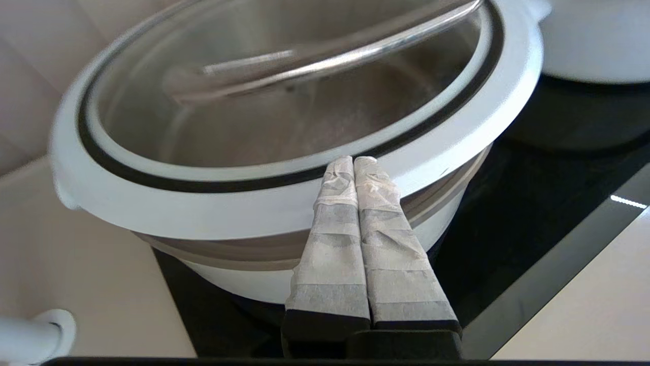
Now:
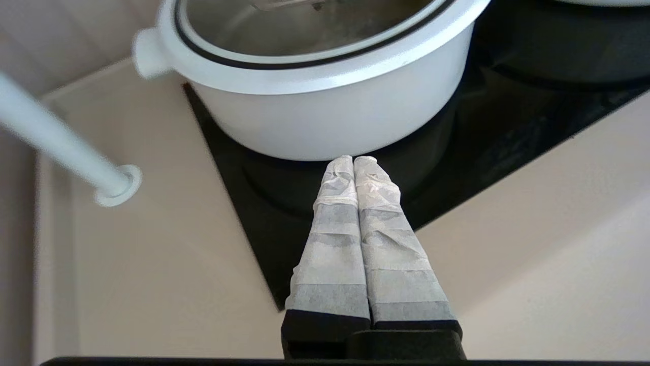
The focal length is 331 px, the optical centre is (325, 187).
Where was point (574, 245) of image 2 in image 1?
out of view
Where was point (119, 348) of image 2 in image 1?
out of view
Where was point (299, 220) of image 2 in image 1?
out of view
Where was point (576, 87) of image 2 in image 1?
[590, 180]
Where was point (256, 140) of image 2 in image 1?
[229, 286]
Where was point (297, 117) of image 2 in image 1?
[286, 279]
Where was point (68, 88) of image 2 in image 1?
out of view
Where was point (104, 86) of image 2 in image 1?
[20, 190]
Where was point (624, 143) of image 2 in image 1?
out of view
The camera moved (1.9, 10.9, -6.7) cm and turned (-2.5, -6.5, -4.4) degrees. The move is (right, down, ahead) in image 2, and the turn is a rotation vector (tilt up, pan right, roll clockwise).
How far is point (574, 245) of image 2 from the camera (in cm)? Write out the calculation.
In image 1: out of view, so can't triangulate
Estimated depth ~ 27.1 cm
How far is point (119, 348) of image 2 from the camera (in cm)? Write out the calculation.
In image 1: out of view, so can't triangulate
Estimated depth ~ 28.5 cm
